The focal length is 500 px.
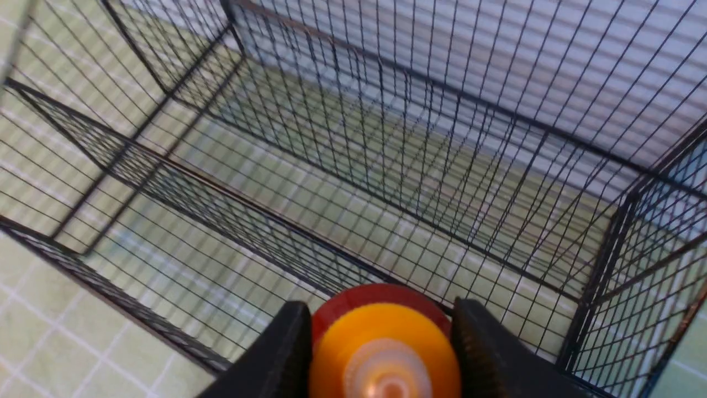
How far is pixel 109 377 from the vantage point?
375 mm

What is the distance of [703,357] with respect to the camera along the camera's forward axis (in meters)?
0.089

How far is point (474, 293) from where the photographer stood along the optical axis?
1.291 feet

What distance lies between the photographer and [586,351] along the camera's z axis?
35.8cm

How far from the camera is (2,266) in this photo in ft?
1.320
